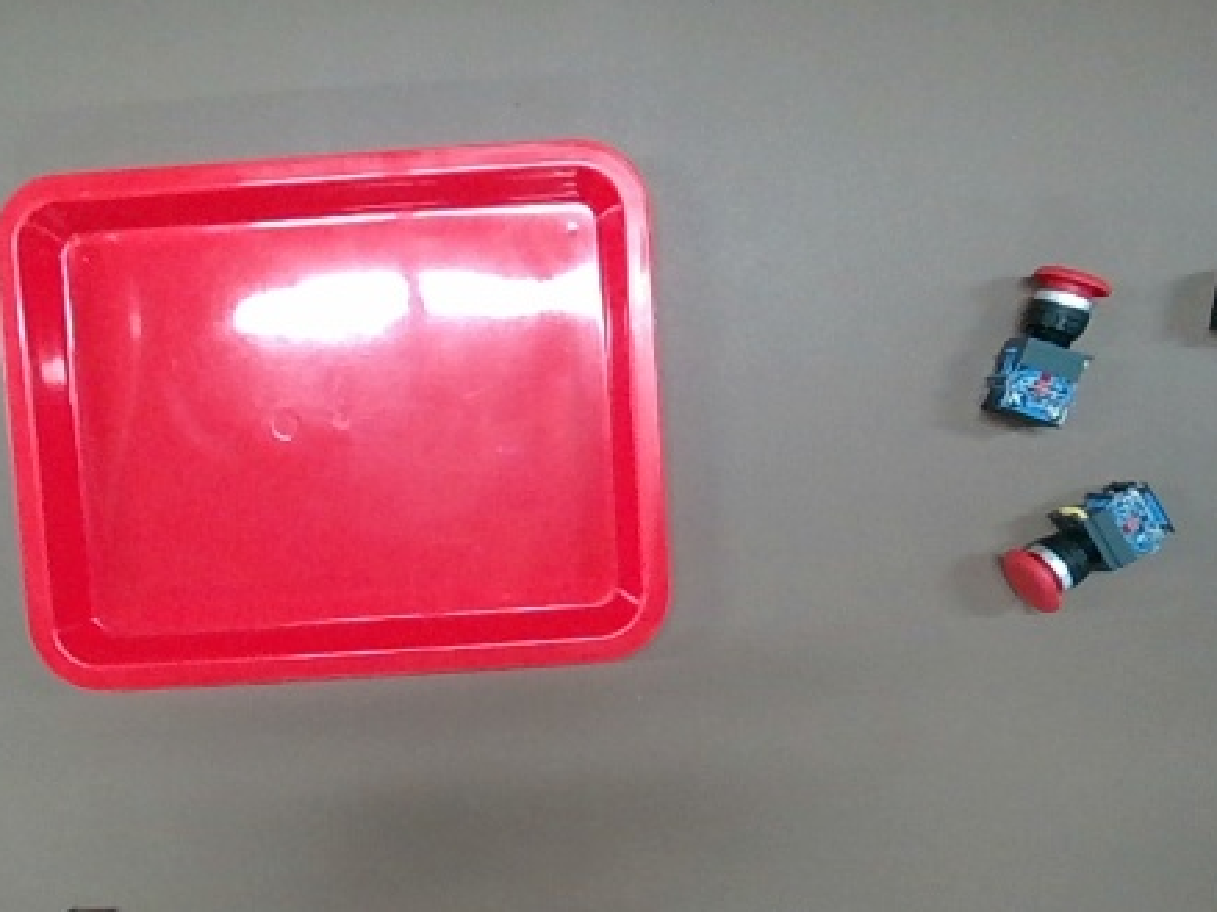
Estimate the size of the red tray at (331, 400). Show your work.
Actual span: about 32.9 cm
Opposite edges: (12, 436), (656, 396)
Span in the image = sqrt((656 - 12)^2 + (436 - 396)^2) = 645 px
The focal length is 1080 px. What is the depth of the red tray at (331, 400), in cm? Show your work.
Depth = focal length * actual span / span in the image = 1080 * 32.9 / 645 = 55.1 cm
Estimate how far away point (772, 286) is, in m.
0.567
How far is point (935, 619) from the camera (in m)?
0.583
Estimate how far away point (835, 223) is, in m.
0.564
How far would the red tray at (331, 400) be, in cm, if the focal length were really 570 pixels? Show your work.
Depth = focal length * actual span / span in the image = 570 * 32.9 / 645 = 29.1 cm
